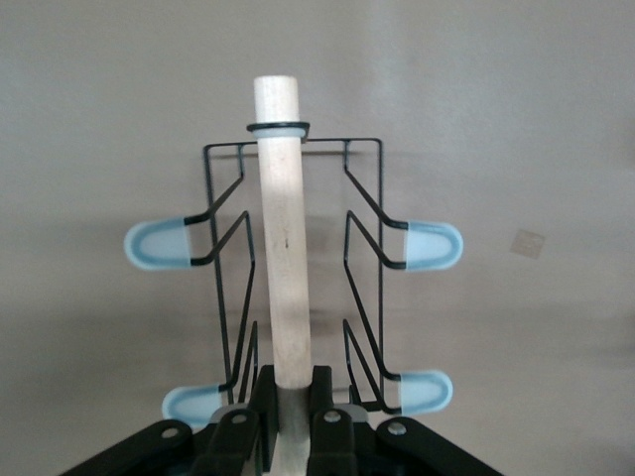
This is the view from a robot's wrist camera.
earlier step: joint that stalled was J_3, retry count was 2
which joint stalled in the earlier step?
the joint that stalled was J_3.

Looking at this photo, what's the depth of the surface at (x=371, y=193)? Give it in millimeters. Return JSON.
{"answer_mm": 344}

Less than 800 millimetres between the lens and the surface at (x=51, y=139)? Return JSON.
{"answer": true}

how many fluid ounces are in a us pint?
16 fluid ounces

From this vantage point, how far off is the wooden rod at (x=281, y=239)? Give it in millimeters. Return JSON.
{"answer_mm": 127}

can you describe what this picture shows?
a black wire rack with light blue tipped prongs and a wooden rod up the middle sits on a plain greyish-beige surface, with black gripper fingers at the bottom edge.

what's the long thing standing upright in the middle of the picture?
it's a pale wooden rod.

